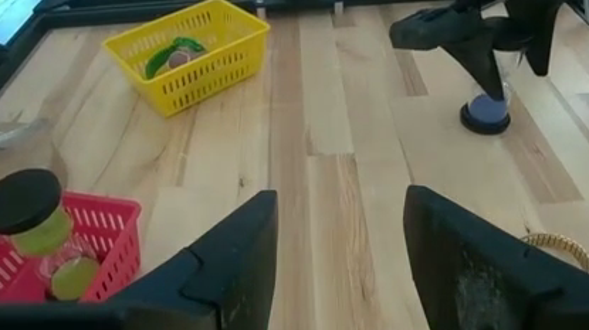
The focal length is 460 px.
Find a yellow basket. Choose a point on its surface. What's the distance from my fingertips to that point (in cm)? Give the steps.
Where the fingertips would meet: pixel (346, 206), depth ≈ 11.0 cm
Yellow basket: pixel (241, 41), depth ≈ 48.1 cm
Forward = object depth - fingertip depth = 48.1 - 11.0 = 37.1 cm
Right of the fingertips ≈ -7.5 cm
Down from the fingertips ≈ -10.7 cm
Straight-line distance = √(forward² + right² + down²) = √(37.1² + (-7.5)² + (-10.7)²) = 39.3 cm
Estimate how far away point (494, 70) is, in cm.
37.6
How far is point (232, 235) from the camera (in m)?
0.078
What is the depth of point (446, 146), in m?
0.423
